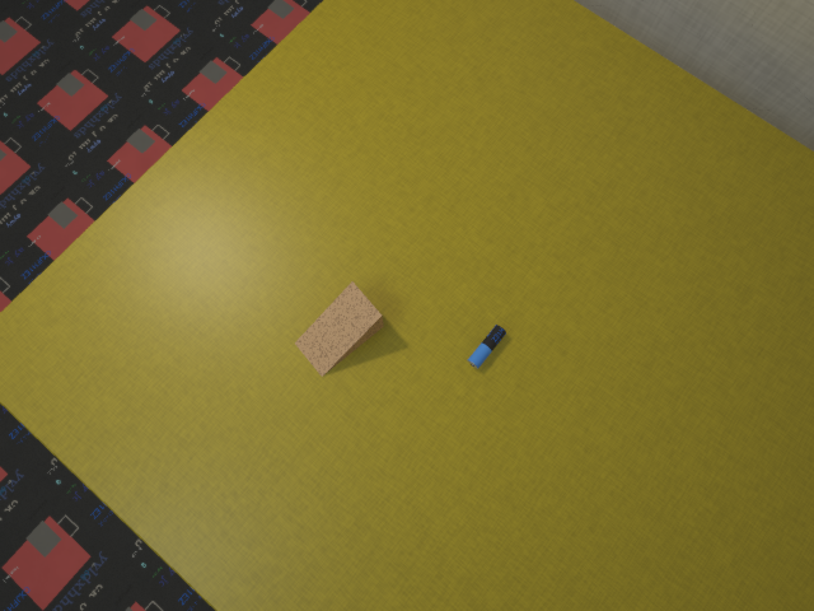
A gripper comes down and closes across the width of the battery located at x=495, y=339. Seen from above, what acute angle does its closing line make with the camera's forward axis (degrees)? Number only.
51
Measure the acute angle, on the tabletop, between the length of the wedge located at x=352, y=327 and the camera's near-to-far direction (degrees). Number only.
50
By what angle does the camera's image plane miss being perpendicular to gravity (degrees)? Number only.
16
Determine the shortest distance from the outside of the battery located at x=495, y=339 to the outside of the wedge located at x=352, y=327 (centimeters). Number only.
10
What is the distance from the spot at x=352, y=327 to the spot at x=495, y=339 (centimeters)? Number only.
15
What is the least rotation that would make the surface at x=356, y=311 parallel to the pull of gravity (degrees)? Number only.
62
